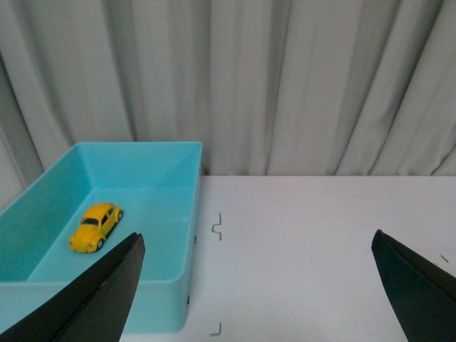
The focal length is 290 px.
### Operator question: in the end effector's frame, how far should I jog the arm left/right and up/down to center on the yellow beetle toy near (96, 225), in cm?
Go 20.9 cm to the left and 21.4 cm down.

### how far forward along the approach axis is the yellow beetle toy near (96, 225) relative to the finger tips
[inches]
10.2 in in the pointing direction.

